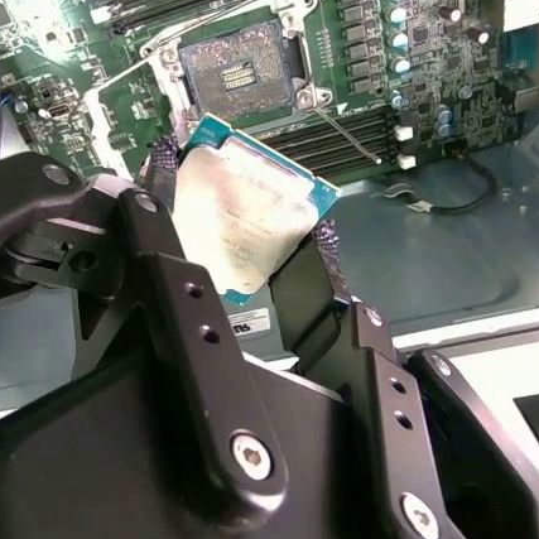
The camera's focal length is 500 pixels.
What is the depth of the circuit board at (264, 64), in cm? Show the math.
Real size ≈ 30.5 cm
Opposite edges: (0, 64), (523, 64)
Size in the image = 523 − 0 = 523 px
Depth = focal length × real size / size in the image = 500 × 30.5 / 523 = 29.2 cm
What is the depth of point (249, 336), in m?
0.255
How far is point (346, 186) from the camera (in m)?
0.337
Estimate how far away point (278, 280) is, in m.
0.154
